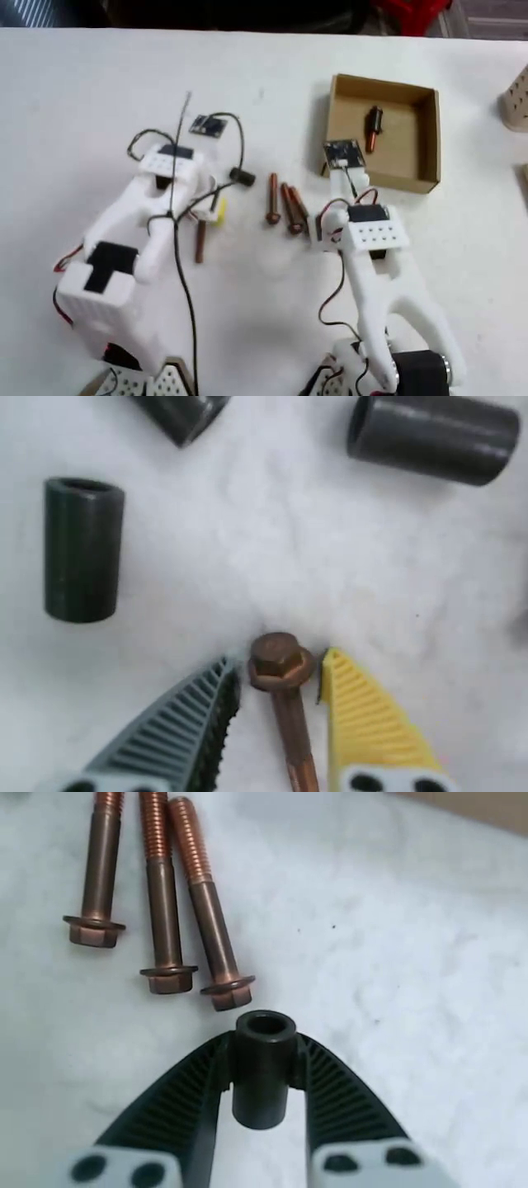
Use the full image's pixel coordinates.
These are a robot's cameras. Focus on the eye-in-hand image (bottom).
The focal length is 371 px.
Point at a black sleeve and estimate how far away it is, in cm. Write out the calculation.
Pixel: (264, 1077)
Edges: (267, 1129), (271, 1011)
Apparent size = √((271 - 267)² + (1129 - 1011)²) = 118 px
Real size ≈ 4.0 cm
Depth = focal length · real size / apparent size = 371 · 4.0 / 118 = 12.6 cm
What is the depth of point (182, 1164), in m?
0.077
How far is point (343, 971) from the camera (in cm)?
14.7
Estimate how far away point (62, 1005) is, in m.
0.149
